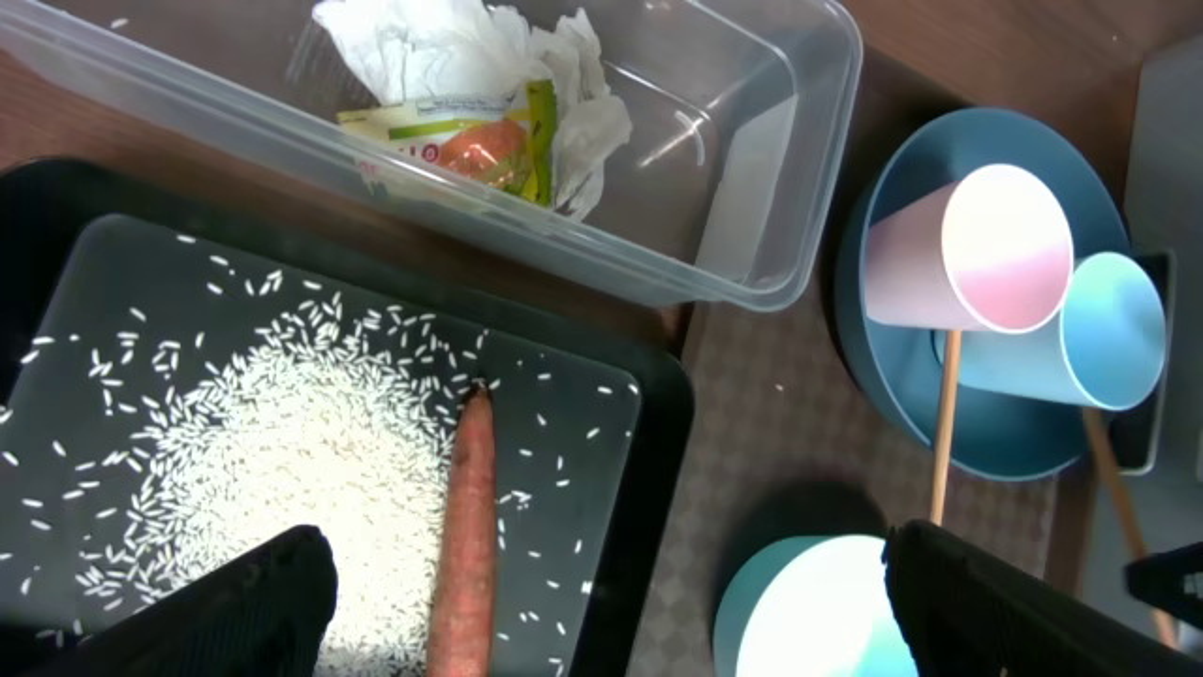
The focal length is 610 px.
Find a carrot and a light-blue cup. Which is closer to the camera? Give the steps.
Carrot: pixel (461, 617), depth: about 25.1 cm
Light-blue cup: pixel (1034, 358), depth: about 30.1 cm
Compare the depths: 25.1 < 30.1
Answer: carrot
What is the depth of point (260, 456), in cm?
25.1
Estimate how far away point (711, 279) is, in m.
0.217
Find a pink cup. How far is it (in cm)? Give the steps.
Location: (970, 252)
Edges: (965, 330), (973, 174)
Apparent size = sqrt((973 - 965)^2 + (330 - 174)^2) = 156 px
Physical size: about 7.0 cm
Distance = focal length * physical size / apparent size = 610 * 7.0 / 156 = 27.4 cm
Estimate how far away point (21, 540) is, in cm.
22.7
